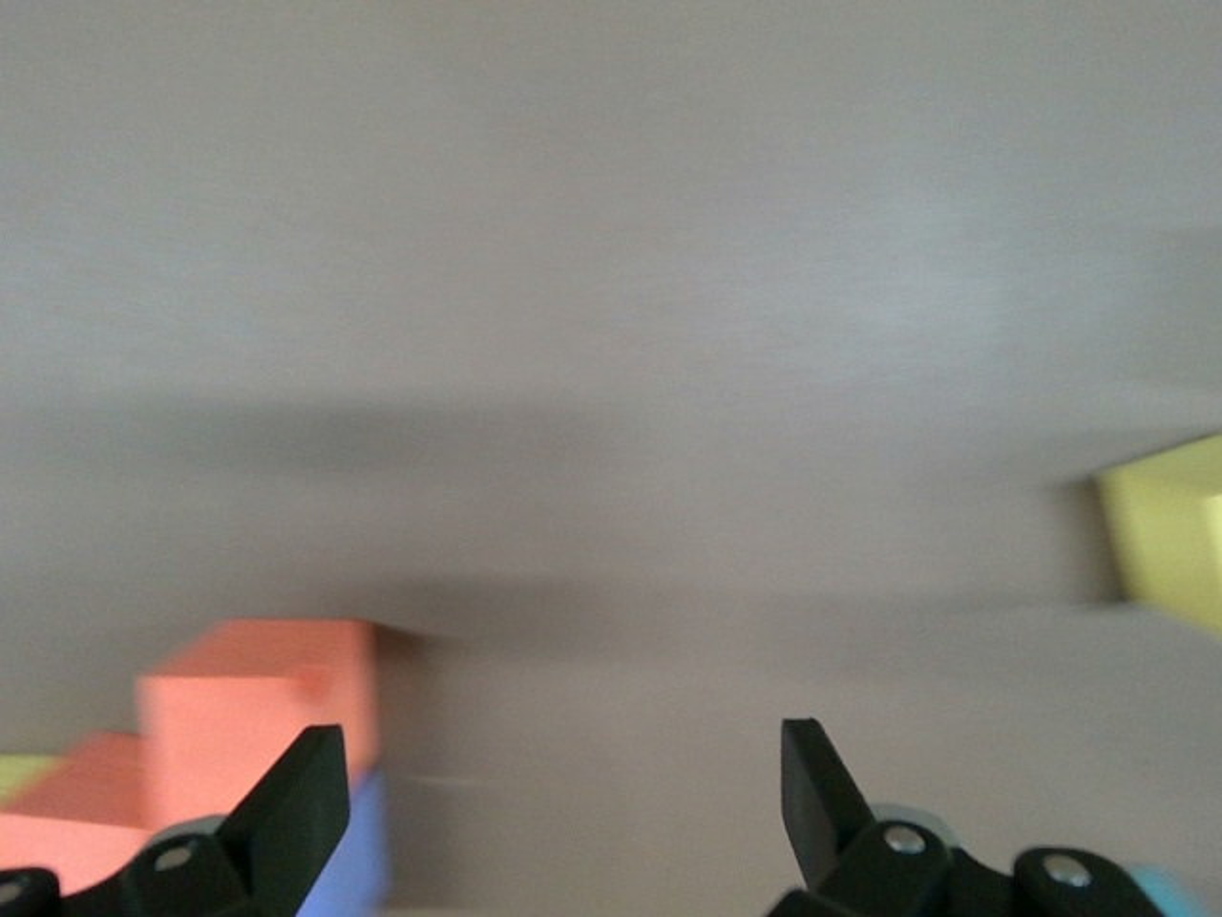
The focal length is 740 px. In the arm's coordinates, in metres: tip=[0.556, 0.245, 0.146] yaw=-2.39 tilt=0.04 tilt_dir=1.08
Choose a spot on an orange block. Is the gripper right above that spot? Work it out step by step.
Orange block: pixel (226, 702)
Where the gripper would land: (598, 558)
Error right in the picture: about -0.127 m
Error up in the picture: about -0.033 m
Picture right, in the arm's axes = (cos(yaw), sin(yaw)) = (cos(-2.39), sin(-2.39)) = (-0.731, -0.683)
Picture up, in the arm's axes = (-sin(yaw), cos(yaw)) = (0.683, -0.731)
Move = error right * picture right + error up * picture up = -0.127 * (-0.731, -0.683) + (-0.033) * (0.683, -0.731) = (0.070, 0.111) m
New position = tip + move = (0.556, 0.245) + (0.070, 0.111) = (0.626, 0.356) m
Distance to move = sqrt(0.070^2 + 0.111^2) = 0.131 m
Lined up (within 0.02 m)? 0.131 >= 0.02, so no
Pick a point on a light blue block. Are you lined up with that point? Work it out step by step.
Light blue block: pixel (354, 883)
Where the gripper would land: (598, 558)
Error right in the picture: about -0.104 m
Error up in the picture: about -0.134 m
Picture right, in the arm's axes = (cos(yaw), sin(yaw)) = (cos(-2.39), sin(-2.39)) = (-0.731, -0.683)
Picture up, in the arm's axes = (-sin(yaw), cos(yaw)) = (0.683, -0.731)
Move = error right * picture right + error up * picture up = -0.104 * (-0.731, -0.683) + (-0.134) * (0.683, -0.731) = (-0.015, 0.169) m
New position = tip + move = (0.556, 0.245) + (-0.015, 0.169) = (0.541, 0.414) m
Distance to move = sqrt((-0.015)^2 + 0.169^2) = 0.170 m
Lined up (within 0.02 m)? 0.170 >= 0.02, so no
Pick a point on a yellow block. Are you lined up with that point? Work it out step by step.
Yellow block: pixel (1159, 497)
Where the gripper would land: (598, 558)
Error right in the picture: about 0.222 m
Error up in the picture: about 0.027 m
Picture right, in the arm's axes = (cos(yaw), sin(yaw)) = (cos(-2.39), sin(-2.39)) = (-0.731, -0.683)
Picture up, in the arm's axes = (-sin(yaw), cos(yaw)) = (0.683, -0.731)
Move = error right * picture right + error up * picture up = 0.222 * (-0.731, -0.683) + 0.027 * (0.683, -0.731) = (-0.144, -0.171) m
New position = tip + move = (0.556, 0.245) + (-0.144, -0.171) = (0.412, 0.074) m
Distance to move = sqrt((-0.144)^2 + (-0.171)^2) = 0.224 m
Lined up (within 0.02 m)? 0.224 >= 0.02, so no
